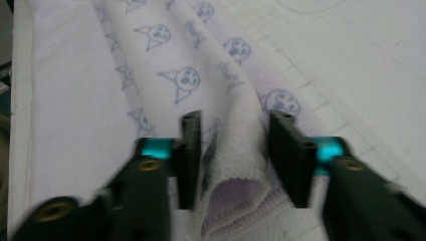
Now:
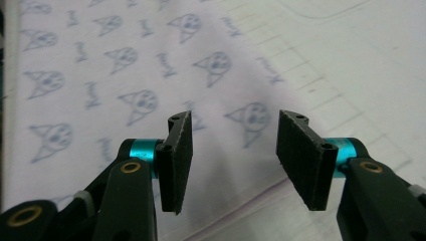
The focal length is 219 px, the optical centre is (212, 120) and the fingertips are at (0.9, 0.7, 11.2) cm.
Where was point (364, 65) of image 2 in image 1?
[358, 66]
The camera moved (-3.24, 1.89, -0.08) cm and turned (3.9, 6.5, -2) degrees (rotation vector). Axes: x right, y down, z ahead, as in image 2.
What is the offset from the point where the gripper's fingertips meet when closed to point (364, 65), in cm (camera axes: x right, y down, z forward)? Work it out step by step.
Match in image 1: (358, 66)
Lens distortion: small
With the camera's turn undone = (358, 66) rotated by (-3.9, -6.5, 2) degrees = (324, 89)
Parallax in x = 324 − 364 = -40 px
Pixels from centre = 324 − 212 = 112 px
Depth = (focal length × move right − pixels from centre × move ahead) ÷ parallax = (219 × (-3.24) − 112 × (-0.08)) ÷ (-40) = (-709.56 − (-8.96)) ÷ (-40) = -700.6 ÷ (-40) = 17.5 cm
Right of the camera = (x − centre x) × depth ÷ focal length = (364 − 212) × 17.5 ÷ 219 = 12.1 cm
Down from the camera = (y − centre y) × depth ÷ focal length = (65 − 120) × 17.5 ÷ 219 = -4.4 cm
Offset = (right, down, depth) − fingertips = (12.1, -4.4, 17.5) − (0.9, 0.7, 11.2) = (11.2, -5.1, 6.3) cm
Between the fingers? no
